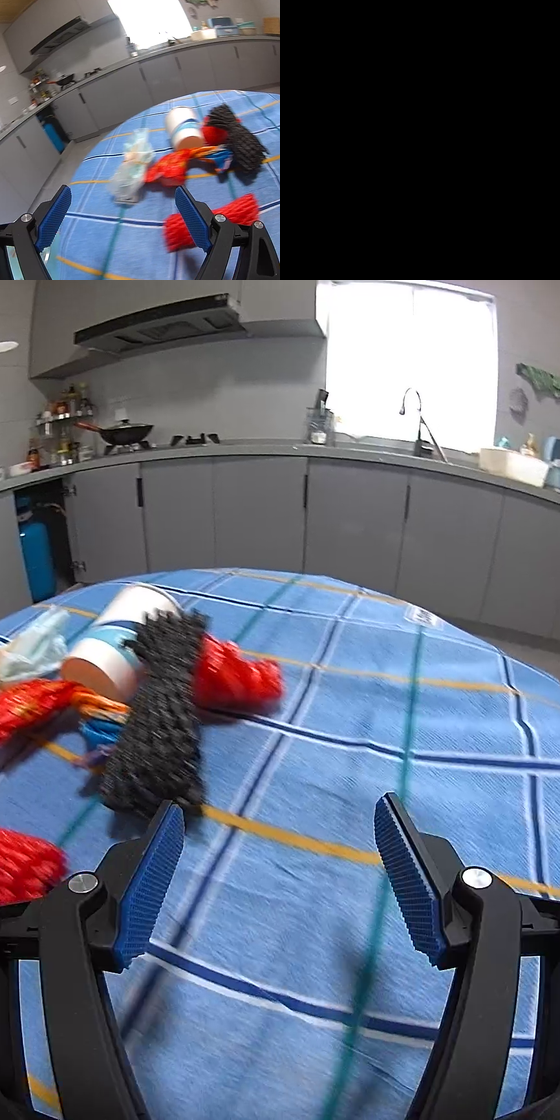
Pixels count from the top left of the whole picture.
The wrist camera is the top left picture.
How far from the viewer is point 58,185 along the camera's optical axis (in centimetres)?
138.6

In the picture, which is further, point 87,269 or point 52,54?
point 52,54

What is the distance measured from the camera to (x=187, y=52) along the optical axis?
1499 mm

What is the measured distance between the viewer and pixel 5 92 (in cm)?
149.8

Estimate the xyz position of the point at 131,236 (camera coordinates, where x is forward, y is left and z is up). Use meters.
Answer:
(0.162, 0.008, -0.119)

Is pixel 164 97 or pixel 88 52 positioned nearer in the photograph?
pixel 164 97

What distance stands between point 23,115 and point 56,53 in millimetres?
1224

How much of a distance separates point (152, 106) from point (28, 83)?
6.984 ft

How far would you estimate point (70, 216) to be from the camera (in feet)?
0.692

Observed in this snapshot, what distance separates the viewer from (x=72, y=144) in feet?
6.889

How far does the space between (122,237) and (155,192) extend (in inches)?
3.38

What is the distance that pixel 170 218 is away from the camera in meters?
0.154

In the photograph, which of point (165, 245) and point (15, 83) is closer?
point (165, 245)

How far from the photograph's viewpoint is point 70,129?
6.771 feet

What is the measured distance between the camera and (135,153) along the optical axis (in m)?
0.254

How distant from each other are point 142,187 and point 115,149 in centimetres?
14.3

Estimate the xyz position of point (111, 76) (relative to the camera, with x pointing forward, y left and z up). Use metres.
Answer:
(1.679, 0.327, 0.754)
